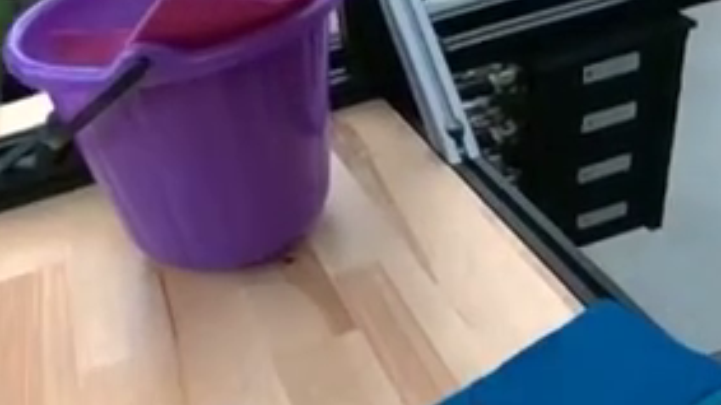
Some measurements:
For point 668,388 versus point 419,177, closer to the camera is point 668,388.
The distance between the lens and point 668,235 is 170 cm.
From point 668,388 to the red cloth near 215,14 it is 24 cm.
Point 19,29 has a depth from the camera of 41 cm.
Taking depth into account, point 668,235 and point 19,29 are 152 cm apart.
